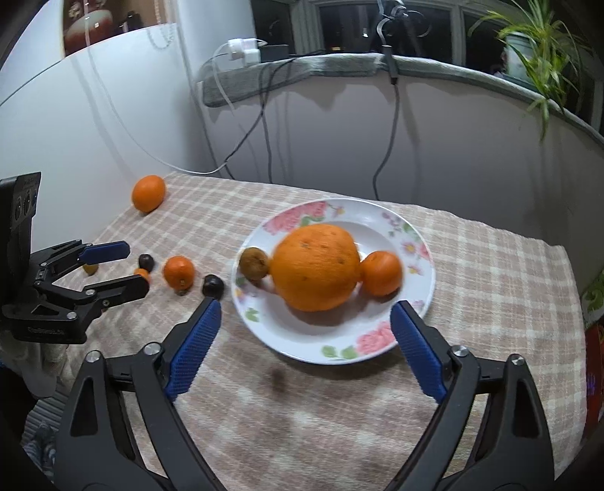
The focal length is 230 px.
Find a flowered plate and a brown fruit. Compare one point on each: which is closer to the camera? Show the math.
Flowered plate: at (378, 348), depth ≈ 13.7 cm
Brown fruit: at (255, 263), depth ≈ 18.8 cm
Comparison: 13.7 < 18.8
Closer: flowered plate
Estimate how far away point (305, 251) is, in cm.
16.5
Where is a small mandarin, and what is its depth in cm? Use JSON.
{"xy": [381, 272], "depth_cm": 17.2}
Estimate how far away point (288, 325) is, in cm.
17.4
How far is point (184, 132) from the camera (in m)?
0.497
